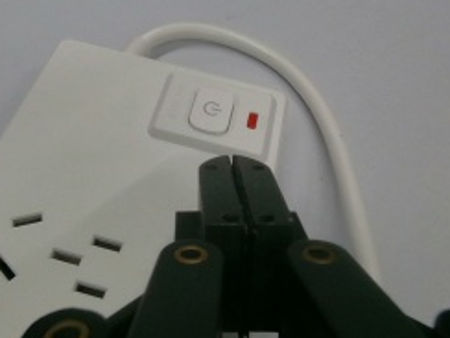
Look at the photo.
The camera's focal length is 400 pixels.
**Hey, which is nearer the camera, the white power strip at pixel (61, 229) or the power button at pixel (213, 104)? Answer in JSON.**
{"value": "white power strip"}

